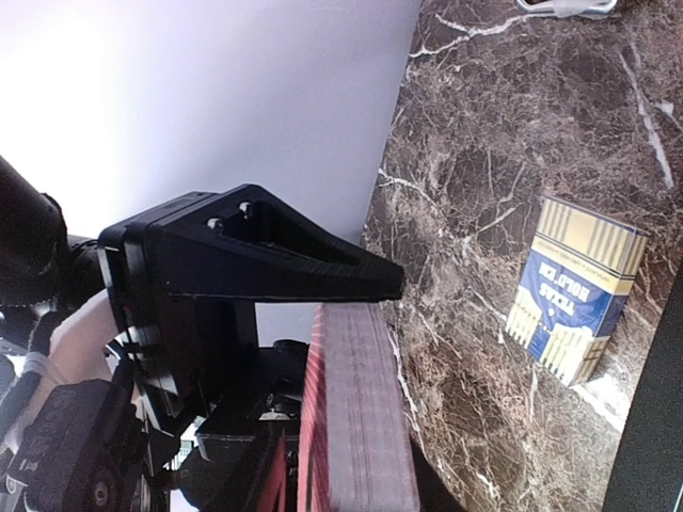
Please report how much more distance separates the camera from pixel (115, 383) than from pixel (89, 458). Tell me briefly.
It's 26 millimetres farther away.
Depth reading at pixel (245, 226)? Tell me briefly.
Roughly 136 millimetres.
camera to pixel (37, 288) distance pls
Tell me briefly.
I'd estimate 126 millimetres.
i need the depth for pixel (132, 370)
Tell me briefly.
Close to 119 millimetres.
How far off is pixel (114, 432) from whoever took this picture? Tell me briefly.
Around 81 millimetres.
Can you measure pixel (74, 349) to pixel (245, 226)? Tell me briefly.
It comes to 77 millimetres.
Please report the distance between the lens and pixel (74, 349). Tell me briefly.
Roughly 96 millimetres from the viewpoint.
